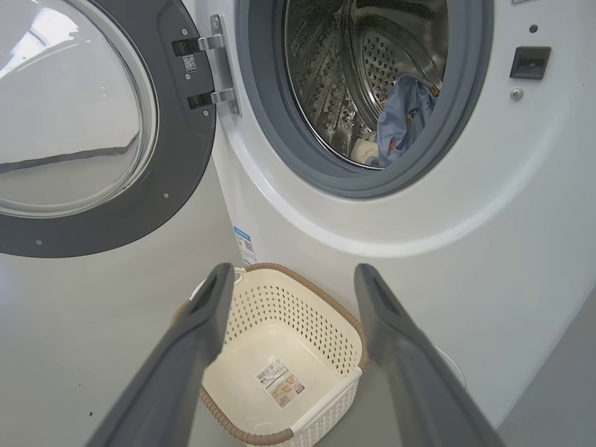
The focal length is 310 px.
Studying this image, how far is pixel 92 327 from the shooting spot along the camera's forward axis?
65.0cm

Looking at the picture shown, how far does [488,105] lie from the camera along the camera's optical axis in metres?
0.24

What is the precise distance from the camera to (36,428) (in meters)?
0.47

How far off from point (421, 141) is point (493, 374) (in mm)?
272

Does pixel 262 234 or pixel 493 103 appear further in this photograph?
pixel 262 234

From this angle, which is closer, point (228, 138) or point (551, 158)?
point (551, 158)

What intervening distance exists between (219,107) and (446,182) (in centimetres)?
36.8

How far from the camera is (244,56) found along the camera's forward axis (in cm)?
41.6

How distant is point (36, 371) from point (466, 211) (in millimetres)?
793

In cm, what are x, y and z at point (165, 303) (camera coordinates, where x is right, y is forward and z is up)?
(-30.5, 68.5, -18.5)

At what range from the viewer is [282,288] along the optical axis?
561mm

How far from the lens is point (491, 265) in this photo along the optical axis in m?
0.29

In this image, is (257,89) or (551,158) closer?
(551,158)

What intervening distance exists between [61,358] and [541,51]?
2.775 ft

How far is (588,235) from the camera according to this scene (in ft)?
0.72

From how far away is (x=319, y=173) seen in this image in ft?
1.41

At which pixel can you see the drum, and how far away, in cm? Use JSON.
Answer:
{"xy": [377, 56], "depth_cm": 57.2}

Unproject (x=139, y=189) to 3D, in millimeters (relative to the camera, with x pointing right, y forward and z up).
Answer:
(-242, 453, 53)
